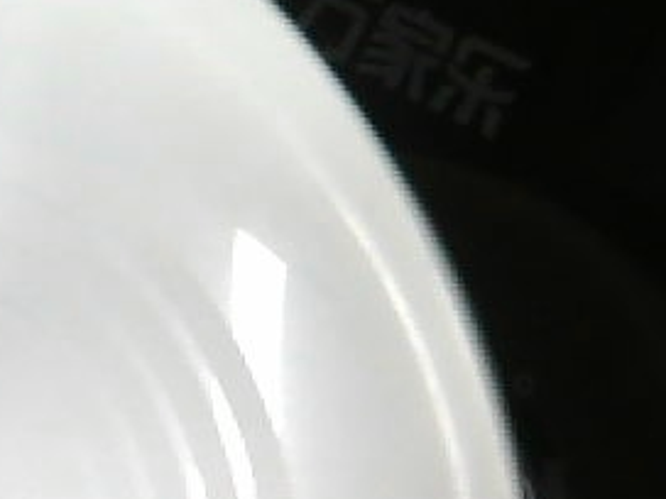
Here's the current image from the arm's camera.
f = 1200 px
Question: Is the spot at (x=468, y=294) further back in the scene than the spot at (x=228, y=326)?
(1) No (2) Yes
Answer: 2

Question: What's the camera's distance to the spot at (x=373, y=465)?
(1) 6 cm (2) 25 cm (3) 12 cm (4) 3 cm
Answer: 3

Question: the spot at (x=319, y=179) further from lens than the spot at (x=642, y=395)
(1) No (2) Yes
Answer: 1

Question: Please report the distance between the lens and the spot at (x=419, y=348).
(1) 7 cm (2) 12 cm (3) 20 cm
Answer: 2

